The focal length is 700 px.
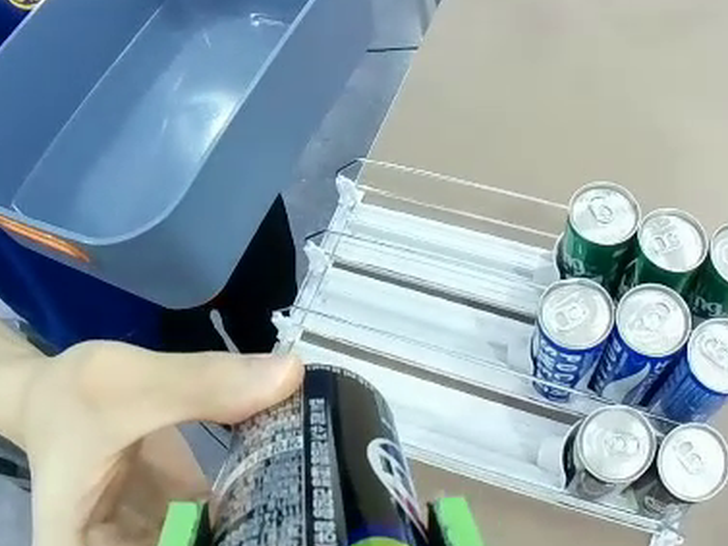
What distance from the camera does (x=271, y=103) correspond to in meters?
0.374

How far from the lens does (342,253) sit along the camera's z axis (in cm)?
65.1

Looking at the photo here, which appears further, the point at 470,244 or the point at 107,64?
the point at 470,244

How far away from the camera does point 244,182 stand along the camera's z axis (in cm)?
38.0

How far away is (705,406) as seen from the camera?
1.424 feet

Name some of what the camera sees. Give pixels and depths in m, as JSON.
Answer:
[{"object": "black can", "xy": [317, 529], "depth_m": 0.117}]

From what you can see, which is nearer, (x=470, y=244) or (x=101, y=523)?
(x=101, y=523)

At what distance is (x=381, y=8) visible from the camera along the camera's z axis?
2107mm

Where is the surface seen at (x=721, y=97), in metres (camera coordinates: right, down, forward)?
(0.384, -0.192, 0.665)

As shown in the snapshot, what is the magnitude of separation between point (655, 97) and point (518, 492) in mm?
433

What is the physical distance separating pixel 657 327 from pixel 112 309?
21.21 inches

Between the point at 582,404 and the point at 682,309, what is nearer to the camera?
the point at 682,309

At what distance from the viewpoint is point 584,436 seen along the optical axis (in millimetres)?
425

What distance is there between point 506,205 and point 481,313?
116 millimetres

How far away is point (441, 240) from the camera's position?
640mm

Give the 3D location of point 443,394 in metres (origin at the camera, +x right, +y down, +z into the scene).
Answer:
(0.067, 0.101, 0.576)

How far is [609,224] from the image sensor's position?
0.470 meters

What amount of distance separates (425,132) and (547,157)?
126mm
